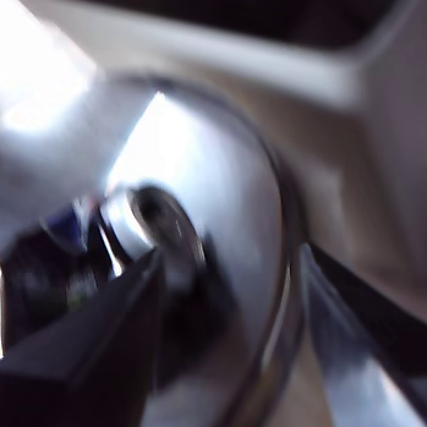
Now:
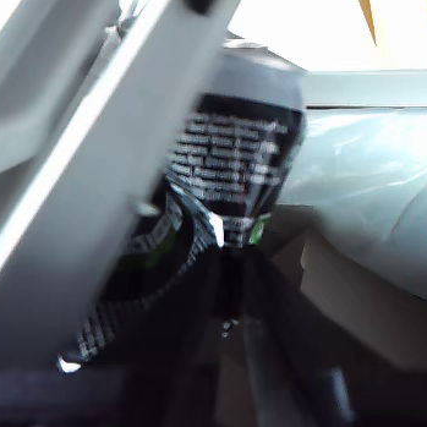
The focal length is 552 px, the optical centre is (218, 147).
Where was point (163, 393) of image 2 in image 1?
on the gripper
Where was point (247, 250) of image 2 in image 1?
on the gripper
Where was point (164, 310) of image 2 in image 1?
on the gripper
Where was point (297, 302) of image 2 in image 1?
on the gripper
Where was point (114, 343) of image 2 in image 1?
on the gripper
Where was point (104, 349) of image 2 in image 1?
on the gripper
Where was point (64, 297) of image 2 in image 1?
on the gripper
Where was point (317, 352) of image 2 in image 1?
on the gripper
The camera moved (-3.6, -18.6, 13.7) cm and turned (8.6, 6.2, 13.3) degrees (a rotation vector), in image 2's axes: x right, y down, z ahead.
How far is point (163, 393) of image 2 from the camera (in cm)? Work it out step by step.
Same point in image 1: it moves with the camera, so can't triangulate
Depth by eye ≈ 7.1 cm
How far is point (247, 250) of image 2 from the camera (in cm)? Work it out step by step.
Same point in image 1: it moves with the camera, so can't triangulate
Depth by eye ≈ 12.3 cm
